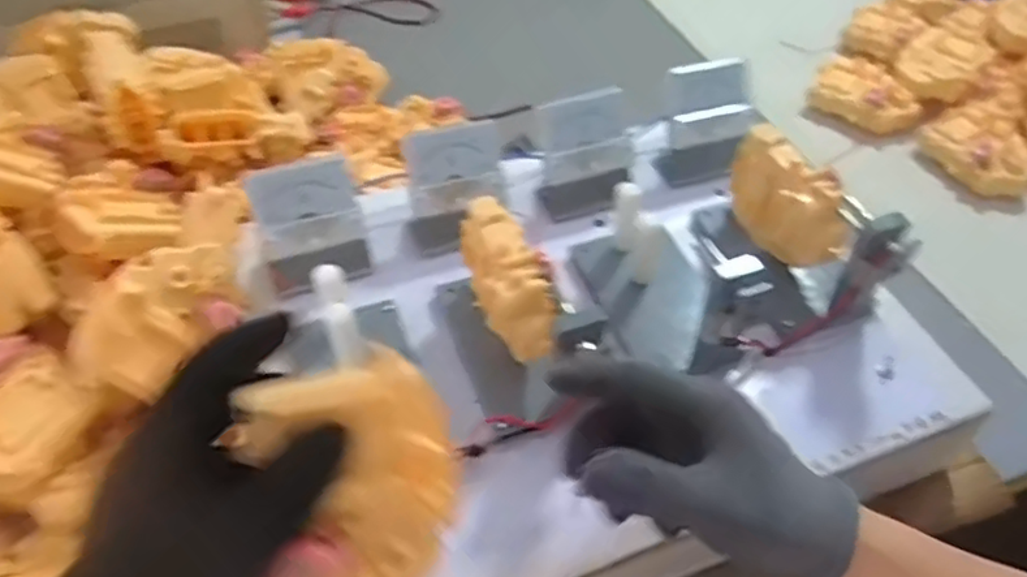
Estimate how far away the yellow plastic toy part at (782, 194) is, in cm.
47.7
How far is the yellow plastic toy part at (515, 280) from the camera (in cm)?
41.5
